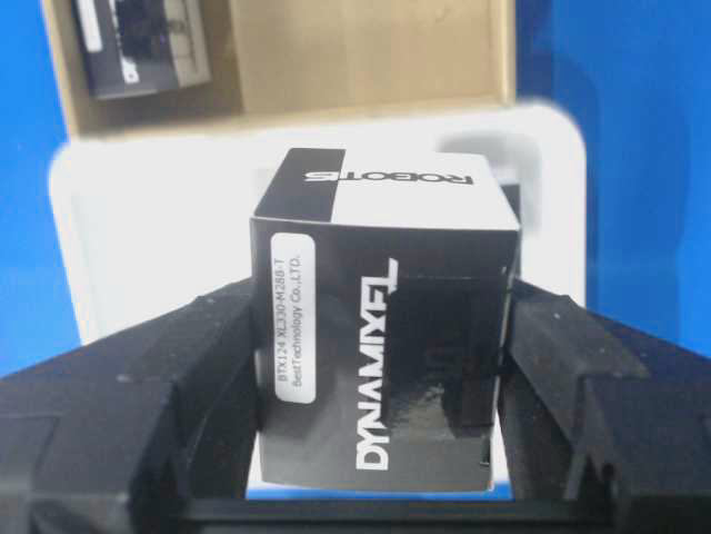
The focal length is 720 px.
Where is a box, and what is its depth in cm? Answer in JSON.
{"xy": [383, 250], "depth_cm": 12.4}
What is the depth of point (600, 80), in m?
0.393
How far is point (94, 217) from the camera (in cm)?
43.0
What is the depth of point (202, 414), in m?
0.107
